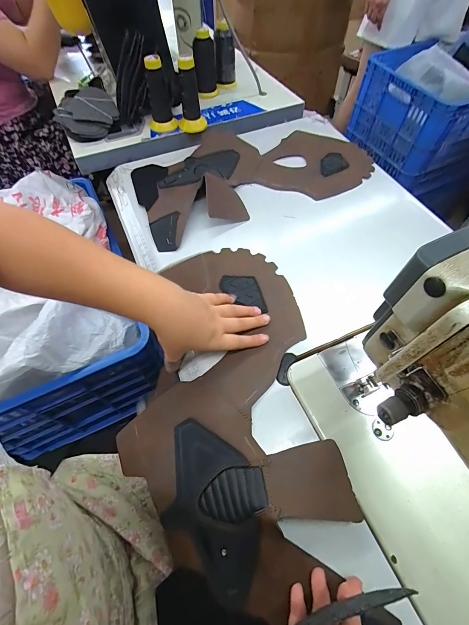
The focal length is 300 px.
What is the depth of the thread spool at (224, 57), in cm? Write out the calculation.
Endpoints: (222, 19), (227, 87)
Actual size: about 16.6 cm
Size in the image = sqrt((227 - 222)^2 + (87 - 19)^2) = 68 px
Depth = focal length * actual size / size in the image = 300 * 16.6 / 68 = 73.2 cm
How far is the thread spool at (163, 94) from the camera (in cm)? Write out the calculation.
Endpoints: (156, 54), (164, 133)
Actual size: about 16.6 cm
Size in the image = sqrt((164 - 156)^2 + (133 - 54)^2) = 79 px
Depth = focal length * actual size / size in the image = 300 * 16.6 / 79 = 63.0 cm
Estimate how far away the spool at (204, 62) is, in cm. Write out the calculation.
Endpoints: (201, 27), (208, 97)
Actual size: about 16.6 cm
Size in the image = sqrt((208 - 201)^2 + (97 - 27)^2) = 70 px
Depth = focal length * actual size / size in the image = 300 * 16.6 / 70 = 71.1 cm
